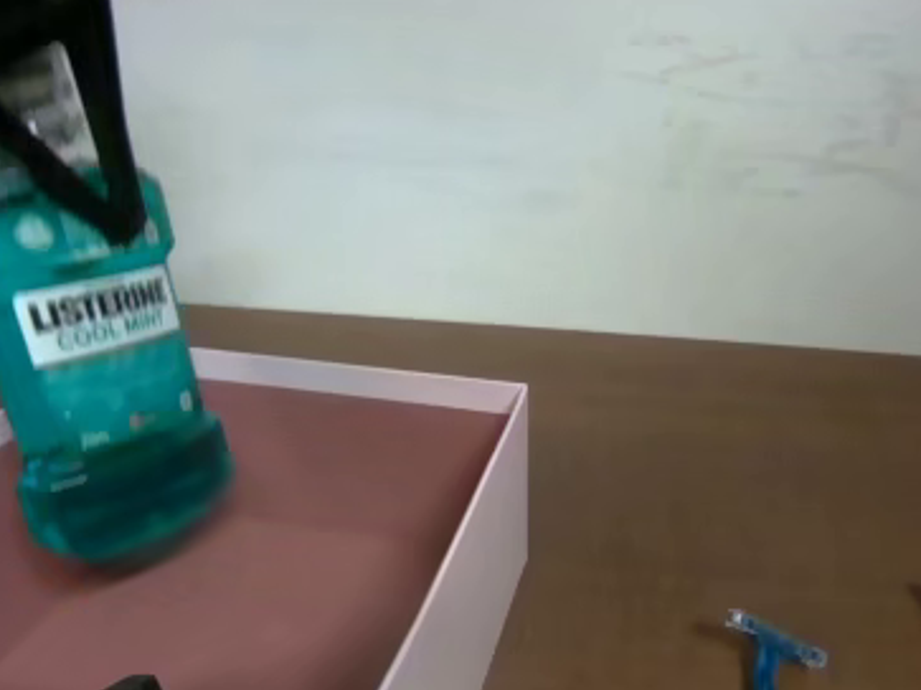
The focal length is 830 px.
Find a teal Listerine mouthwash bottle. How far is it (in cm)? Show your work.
Position in the image: (72, 292)
Edges: (34, 184), (155, 545)
Size in the image = sqrt((155 - 34)^2 + (545 - 184)^2) = 381 px
Physical size ≈ 13.2 cm
Distance from the camera = focal length * physical size / size in the image = 830 * 13.2 / 381 = 28.8 cm
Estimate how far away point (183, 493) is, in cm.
31.3
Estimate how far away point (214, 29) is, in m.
0.550
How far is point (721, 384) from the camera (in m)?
0.562
